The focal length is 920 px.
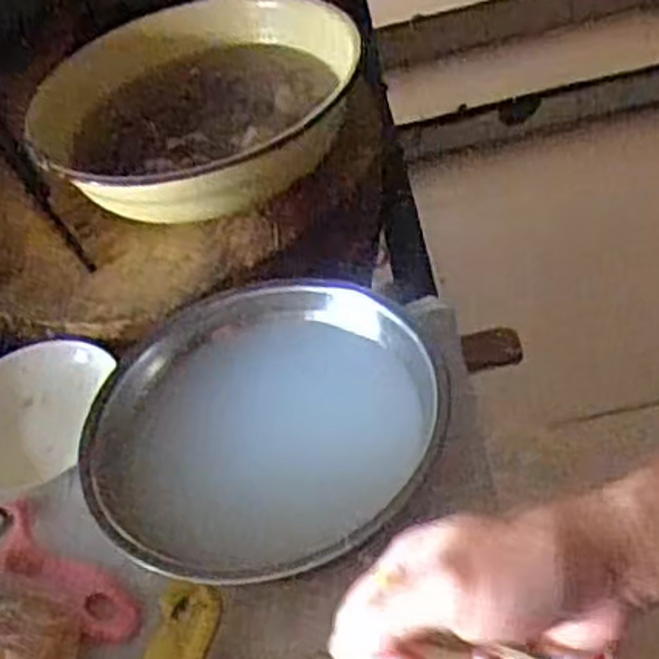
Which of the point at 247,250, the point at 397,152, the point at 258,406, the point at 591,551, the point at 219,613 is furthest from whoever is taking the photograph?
the point at 397,152

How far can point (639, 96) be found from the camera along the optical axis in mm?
2075

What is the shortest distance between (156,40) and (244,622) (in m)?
0.49

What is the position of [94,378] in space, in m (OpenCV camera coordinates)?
(-0.147, 0.031, 0.580)

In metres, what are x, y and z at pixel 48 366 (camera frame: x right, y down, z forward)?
(-0.181, 0.024, 0.594)

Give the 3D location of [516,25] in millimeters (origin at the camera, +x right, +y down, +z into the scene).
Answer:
(416, -677, 2082)

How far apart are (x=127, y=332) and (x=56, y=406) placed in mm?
64

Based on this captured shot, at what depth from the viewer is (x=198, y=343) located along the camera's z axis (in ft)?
1.73

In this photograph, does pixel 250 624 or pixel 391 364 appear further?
pixel 391 364

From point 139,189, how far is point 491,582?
376 millimetres

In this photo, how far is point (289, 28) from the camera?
70.6cm

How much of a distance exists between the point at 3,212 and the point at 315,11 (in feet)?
0.89

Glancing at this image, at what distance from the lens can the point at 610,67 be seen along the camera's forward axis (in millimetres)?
2177

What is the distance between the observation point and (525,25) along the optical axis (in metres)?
2.16

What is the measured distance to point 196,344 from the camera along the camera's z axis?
1.734 ft

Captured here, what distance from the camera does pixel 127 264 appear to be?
0.62 m

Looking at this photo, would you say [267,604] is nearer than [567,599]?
No

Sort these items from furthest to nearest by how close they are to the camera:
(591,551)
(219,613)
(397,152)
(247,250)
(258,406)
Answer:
1. (397,152)
2. (247,250)
3. (258,406)
4. (219,613)
5. (591,551)

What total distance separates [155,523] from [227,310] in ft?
0.45

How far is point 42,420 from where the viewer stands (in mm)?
575

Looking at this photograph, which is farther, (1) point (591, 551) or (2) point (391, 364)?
(2) point (391, 364)

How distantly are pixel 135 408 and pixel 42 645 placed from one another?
13.4 cm

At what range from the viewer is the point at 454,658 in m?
0.32
